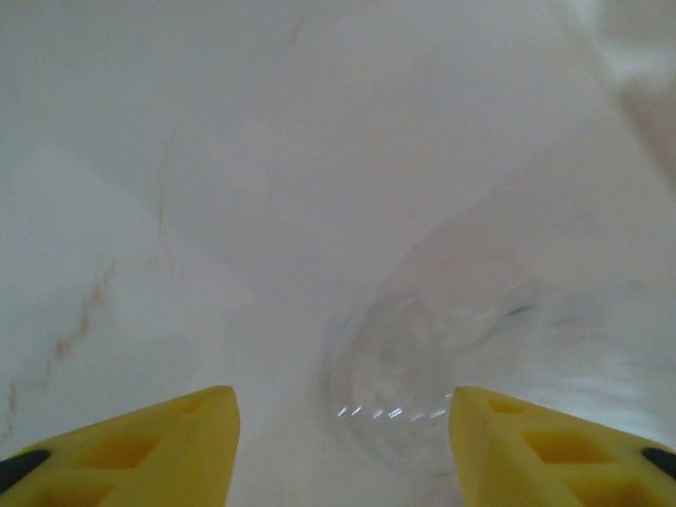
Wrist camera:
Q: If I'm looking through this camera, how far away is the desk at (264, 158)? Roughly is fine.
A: The desk at (264, 158) sits about 24 centimeters away.
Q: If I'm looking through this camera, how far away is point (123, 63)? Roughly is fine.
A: Point (123, 63) sits about 20 centimeters away.
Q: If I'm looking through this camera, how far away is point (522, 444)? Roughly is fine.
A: Point (522, 444) sits about 7 centimeters away.
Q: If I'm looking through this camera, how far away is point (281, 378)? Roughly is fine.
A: Point (281, 378) sits about 22 centimeters away.
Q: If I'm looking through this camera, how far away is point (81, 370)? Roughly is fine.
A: Point (81, 370) sits about 18 centimeters away.
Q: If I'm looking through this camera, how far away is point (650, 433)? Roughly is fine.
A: Point (650, 433) sits about 43 centimeters away.
